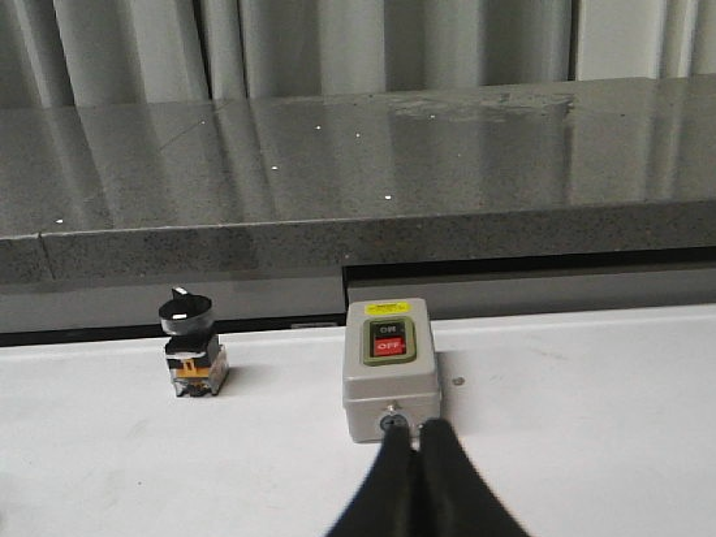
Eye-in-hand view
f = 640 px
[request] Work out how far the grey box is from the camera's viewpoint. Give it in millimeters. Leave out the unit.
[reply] 387
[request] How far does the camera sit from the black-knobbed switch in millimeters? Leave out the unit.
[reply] 432
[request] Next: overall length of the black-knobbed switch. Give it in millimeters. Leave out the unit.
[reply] 77
